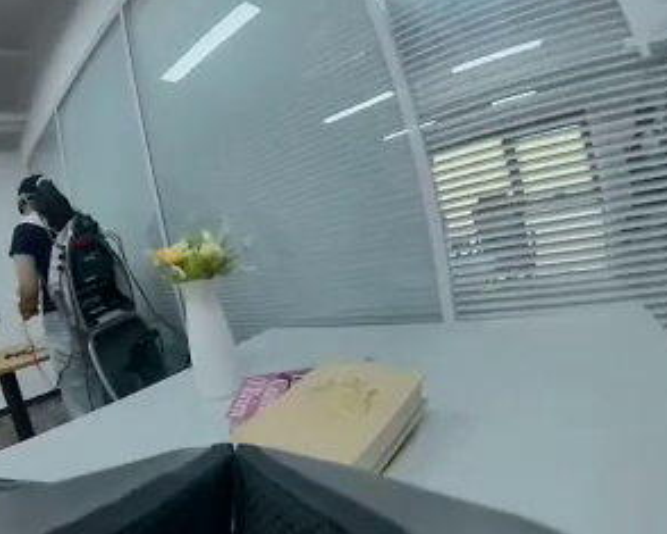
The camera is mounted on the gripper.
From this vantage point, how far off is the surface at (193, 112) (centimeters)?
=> ~117.0 centimeters
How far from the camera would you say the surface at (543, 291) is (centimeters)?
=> ~75.4 centimeters
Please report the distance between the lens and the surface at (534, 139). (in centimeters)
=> ~70.7 centimeters
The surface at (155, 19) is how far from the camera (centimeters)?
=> ~118.2 centimeters
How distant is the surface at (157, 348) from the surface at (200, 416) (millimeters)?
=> ~956 millimeters
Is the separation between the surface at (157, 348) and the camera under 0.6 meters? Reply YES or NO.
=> NO
